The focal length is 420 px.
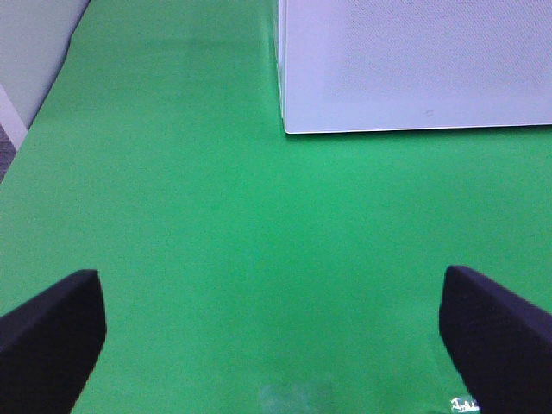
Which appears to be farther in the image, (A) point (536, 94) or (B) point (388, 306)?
(A) point (536, 94)

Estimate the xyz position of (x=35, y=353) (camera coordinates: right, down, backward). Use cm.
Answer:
(-4.9, 3.4, -8.8)

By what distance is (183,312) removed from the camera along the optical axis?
37.9 centimetres

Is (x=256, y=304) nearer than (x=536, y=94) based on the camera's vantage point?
Yes

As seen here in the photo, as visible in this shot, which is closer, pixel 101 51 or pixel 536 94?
pixel 536 94

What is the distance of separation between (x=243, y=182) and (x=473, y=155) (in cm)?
27.3

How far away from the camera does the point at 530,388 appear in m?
0.085

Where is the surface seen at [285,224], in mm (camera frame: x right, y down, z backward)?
(12, 38, -443)

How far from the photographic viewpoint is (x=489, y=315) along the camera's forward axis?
98 mm

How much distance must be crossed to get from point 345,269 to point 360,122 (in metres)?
0.199

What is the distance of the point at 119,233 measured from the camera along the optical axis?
44.3 centimetres

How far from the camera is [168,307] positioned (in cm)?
38.3

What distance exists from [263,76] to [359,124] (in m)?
0.188

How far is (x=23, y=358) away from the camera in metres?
0.084

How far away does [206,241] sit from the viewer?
431 millimetres

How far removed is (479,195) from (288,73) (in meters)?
0.244

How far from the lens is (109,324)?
373 millimetres
